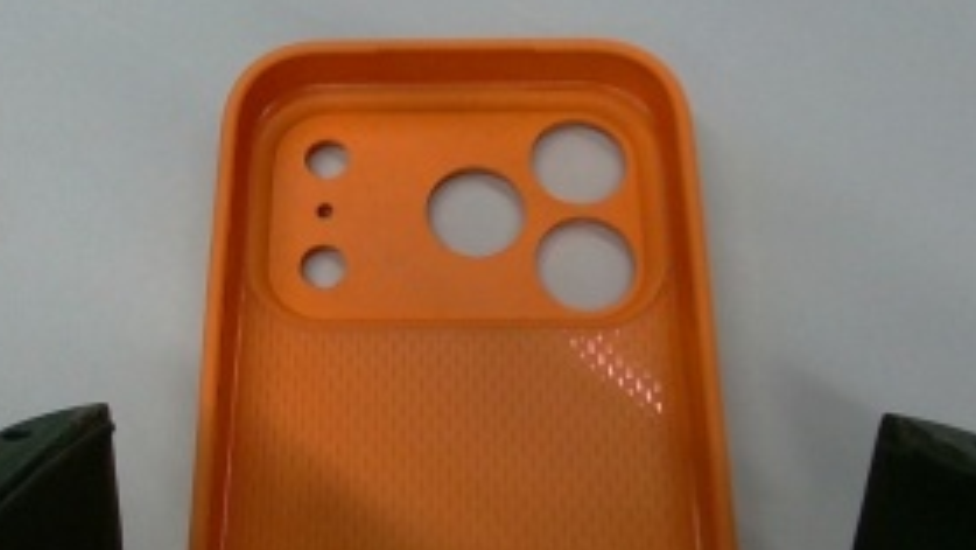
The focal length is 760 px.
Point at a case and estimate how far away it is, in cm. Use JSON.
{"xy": [474, 481], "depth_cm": 11.4}
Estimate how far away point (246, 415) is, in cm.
11.9
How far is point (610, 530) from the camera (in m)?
0.111
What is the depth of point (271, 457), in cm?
11.7
